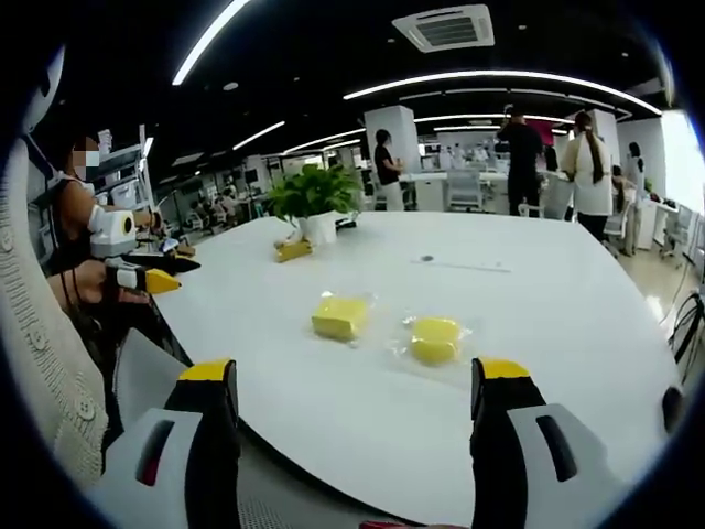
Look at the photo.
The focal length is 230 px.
- Please report the distance between the lens and the spot at pixel (208, 375). Measure in centimeters.
- Depth: 8.0 cm.
- Is it the case that the spot at pixel (190, 412) is closer to the camera than the spot at pixel (418, 116)?
- yes
- What's the distance from my viewpoint to the spot at pixel (347, 183) (centimeters)?
- Depth: 86.8 cm.
- which of the spot at pixel (368, 191) and the spot at pixel (382, 317) does the camera see from farther away
- The spot at pixel (368, 191) is deeper.
- How far away from the viewer does the spot at pixel (497, 293) sit (centimeters)?
- Its depth is about 43.7 cm.
